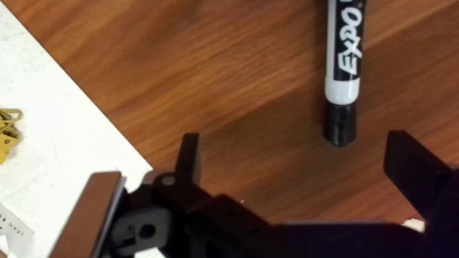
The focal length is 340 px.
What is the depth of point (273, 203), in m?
0.232
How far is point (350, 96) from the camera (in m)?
0.174
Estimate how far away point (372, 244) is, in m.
0.089
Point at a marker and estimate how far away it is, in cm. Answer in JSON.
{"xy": [345, 83], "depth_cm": 17.0}
